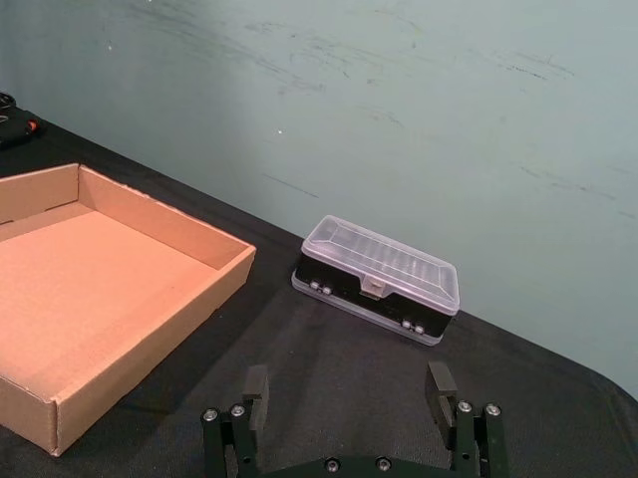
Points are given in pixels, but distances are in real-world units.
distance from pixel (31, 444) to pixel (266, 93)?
63.9cm

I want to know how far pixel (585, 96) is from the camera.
55.5cm

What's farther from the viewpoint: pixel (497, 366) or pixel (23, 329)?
pixel (497, 366)

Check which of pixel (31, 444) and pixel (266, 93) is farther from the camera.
pixel (266, 93)

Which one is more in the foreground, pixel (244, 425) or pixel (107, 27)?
pixel (244, 425)

